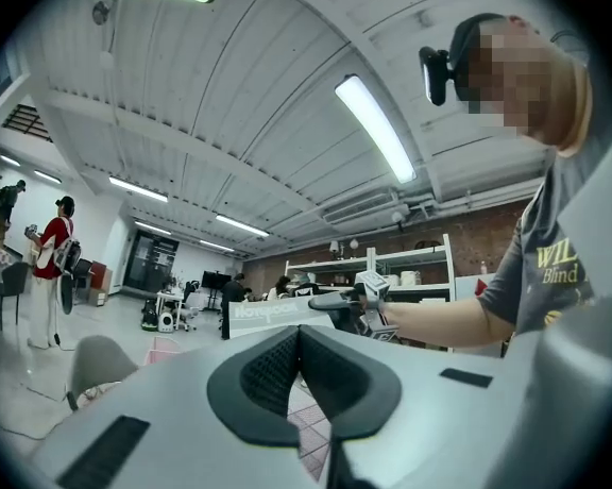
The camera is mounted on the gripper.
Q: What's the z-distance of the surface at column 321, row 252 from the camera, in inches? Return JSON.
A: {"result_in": 157.7}
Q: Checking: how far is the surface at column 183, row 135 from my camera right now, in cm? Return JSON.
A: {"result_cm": 154.6}
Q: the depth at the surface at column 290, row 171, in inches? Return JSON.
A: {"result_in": 89.9}
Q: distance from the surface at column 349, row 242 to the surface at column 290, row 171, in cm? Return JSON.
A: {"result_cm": 199.5}
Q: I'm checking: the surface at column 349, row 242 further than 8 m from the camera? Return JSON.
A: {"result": false}
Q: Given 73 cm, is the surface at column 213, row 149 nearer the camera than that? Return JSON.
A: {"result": false}
